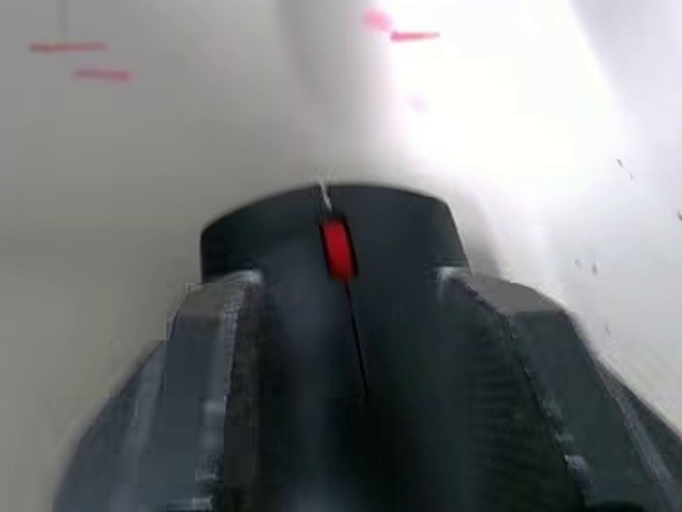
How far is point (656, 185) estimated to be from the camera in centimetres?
18.2

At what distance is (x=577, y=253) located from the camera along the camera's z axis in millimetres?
172

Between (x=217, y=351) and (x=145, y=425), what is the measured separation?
1.1cm

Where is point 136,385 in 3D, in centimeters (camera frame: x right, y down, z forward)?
(-1.9, 1.2, 6.6)

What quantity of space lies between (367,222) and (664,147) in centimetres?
10.1

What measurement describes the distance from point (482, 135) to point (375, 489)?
0.11 metres

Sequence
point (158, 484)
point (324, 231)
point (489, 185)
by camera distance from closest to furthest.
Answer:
point (158, 484)
point (324, 231)
point (489, 185)

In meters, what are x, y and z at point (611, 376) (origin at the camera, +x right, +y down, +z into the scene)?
(0.026, 0.011, 0.069)

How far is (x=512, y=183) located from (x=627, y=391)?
11.6 cm

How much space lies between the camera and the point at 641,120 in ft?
0.62

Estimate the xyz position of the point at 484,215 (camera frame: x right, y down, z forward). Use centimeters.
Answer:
(3.4, -1.0, 17.4)

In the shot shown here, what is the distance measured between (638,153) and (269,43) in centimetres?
10.1

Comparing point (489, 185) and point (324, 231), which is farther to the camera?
point (489, 185)

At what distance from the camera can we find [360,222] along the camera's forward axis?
126mm

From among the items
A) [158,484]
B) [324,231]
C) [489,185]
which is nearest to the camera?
[158,484]

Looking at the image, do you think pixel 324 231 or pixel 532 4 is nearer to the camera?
pixel 324 231

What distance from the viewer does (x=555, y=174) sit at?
0.594 ft

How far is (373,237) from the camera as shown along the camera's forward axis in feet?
0.41

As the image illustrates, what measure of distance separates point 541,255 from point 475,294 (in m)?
0.09

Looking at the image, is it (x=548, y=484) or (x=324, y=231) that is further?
(x=324, y=231)

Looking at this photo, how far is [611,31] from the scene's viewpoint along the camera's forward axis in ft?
0.66

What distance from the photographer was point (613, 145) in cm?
18.6

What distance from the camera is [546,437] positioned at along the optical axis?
0.07 m
